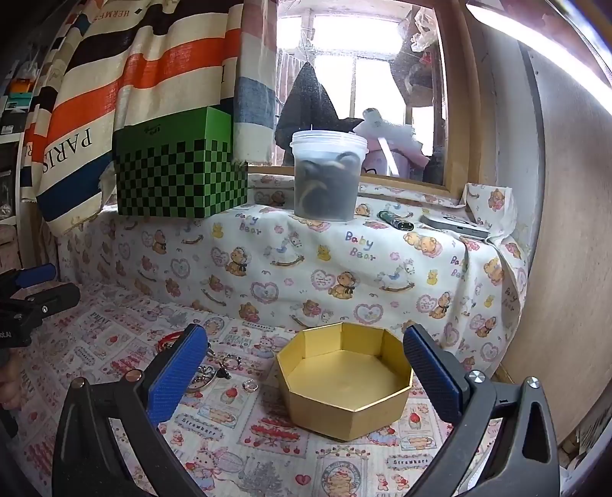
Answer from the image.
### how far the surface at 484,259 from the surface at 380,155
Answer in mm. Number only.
276

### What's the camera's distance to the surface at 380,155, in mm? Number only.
403

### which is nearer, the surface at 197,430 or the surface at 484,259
surface at 197,430

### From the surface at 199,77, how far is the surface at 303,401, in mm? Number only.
467

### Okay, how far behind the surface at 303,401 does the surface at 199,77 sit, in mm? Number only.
135

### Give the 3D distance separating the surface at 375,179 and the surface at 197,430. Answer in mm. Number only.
412

